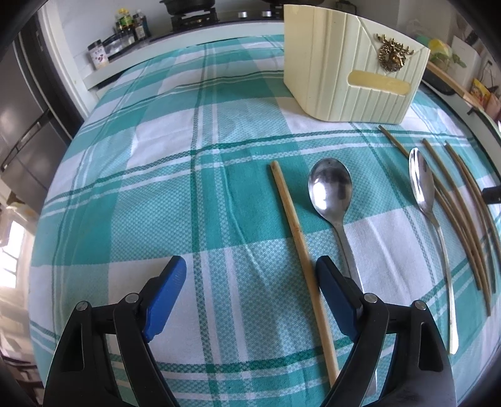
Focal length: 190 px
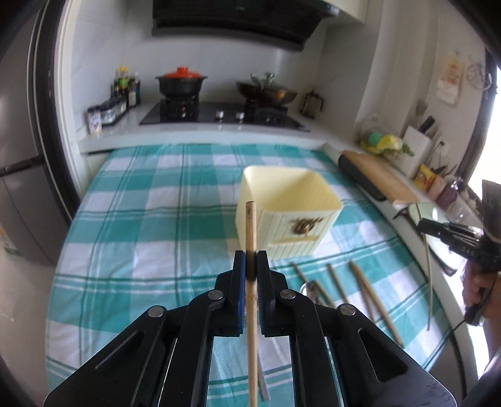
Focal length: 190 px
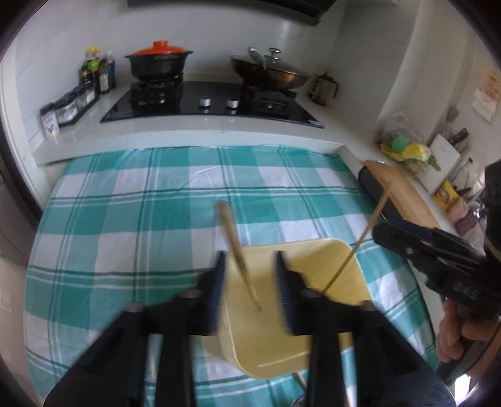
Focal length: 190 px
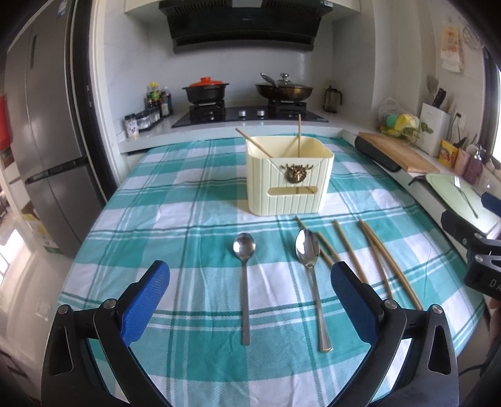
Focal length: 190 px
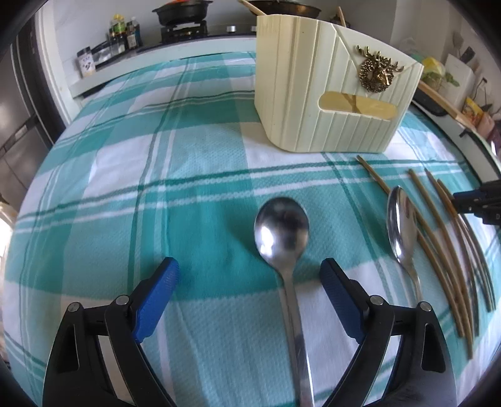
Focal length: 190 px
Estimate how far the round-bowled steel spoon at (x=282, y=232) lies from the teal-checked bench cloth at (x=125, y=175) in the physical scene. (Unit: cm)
15.4
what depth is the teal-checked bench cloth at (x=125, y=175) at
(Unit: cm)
15.8
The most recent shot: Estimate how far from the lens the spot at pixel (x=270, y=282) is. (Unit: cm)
11.1
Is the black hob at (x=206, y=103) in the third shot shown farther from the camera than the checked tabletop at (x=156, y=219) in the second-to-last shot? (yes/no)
Yes.
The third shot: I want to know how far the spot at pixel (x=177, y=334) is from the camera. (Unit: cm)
5.6
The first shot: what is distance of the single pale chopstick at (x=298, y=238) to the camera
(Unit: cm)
12.4
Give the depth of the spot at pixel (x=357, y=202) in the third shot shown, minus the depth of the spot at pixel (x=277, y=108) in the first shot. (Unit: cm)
27.9
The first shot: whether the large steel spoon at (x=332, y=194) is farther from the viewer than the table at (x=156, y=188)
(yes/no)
No.
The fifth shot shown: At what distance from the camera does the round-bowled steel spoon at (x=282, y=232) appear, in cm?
11.1
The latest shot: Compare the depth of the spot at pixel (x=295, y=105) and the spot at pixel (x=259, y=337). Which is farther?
spot at pixel (x=295, y=105)
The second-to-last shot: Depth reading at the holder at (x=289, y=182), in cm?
33.8
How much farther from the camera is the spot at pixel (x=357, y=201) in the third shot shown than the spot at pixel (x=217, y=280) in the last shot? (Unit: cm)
37.0
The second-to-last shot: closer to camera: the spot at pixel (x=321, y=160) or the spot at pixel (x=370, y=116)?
spot at pixel (x=321, y=160)
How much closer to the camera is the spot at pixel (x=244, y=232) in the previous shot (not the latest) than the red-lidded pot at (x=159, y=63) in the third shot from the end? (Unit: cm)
9.0
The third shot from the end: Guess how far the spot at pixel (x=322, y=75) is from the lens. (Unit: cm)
79.3
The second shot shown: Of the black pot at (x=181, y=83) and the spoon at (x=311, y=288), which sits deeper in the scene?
black pot
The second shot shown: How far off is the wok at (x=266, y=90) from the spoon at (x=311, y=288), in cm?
78.3
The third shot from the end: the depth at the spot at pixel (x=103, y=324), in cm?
18.1
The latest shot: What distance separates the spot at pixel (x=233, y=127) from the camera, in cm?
19.8
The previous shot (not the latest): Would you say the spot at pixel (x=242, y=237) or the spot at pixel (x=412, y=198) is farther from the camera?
spot at pixel (x=412, y=198)
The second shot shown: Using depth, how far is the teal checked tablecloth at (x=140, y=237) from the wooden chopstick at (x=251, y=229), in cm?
29.3
